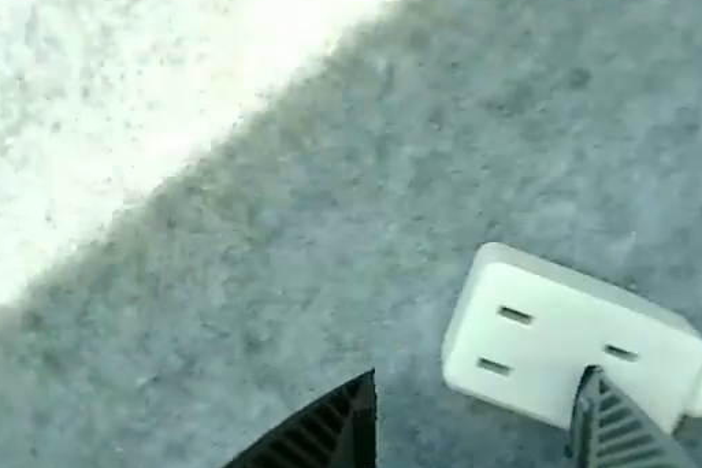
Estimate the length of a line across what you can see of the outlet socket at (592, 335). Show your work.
True size ≈ 3.3 cm
Endpoints: (559, 427), (611, 285)
Size in pixels = √((611 − 559)² + (427 − 285)²) = 151 px
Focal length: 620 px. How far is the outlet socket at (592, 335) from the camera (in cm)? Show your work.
Depth = focal length × true size ÷ size in pixels = 620 × 3.3 ÷ 151 = 13.5 cm
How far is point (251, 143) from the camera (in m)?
0.13
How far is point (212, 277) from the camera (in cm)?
14.0
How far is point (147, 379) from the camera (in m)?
0.15
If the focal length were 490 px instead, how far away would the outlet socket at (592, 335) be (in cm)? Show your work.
Depth = focal length × true size ÷ size in pixels = 490 × 3.3 ÷ 151 = 10.7 cm
